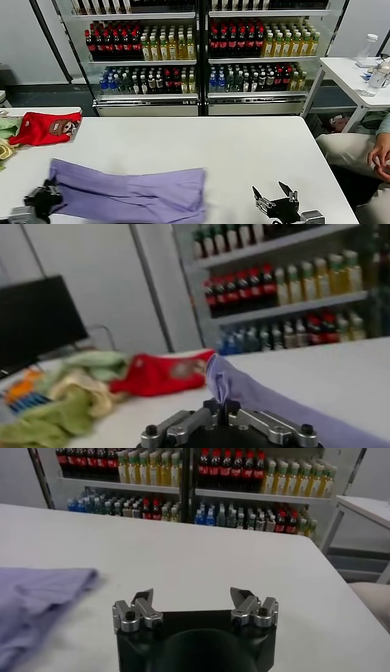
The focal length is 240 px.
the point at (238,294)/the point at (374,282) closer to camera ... the point at (374,282)
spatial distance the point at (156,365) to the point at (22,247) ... 107 inches
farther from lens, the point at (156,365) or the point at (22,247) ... the point at (22,247)
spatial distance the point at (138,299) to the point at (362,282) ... 72 inches
